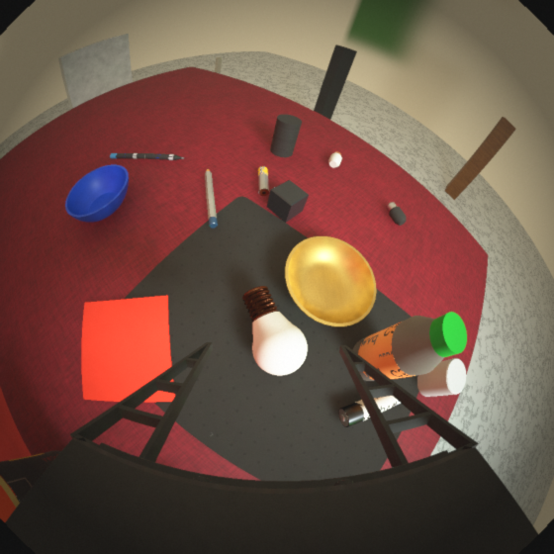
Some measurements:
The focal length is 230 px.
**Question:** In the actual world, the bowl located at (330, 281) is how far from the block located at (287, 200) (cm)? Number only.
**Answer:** 10.5

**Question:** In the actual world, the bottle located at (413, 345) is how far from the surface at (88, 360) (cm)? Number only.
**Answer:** 28.8

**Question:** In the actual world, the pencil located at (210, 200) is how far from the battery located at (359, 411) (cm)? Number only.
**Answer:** 28.4

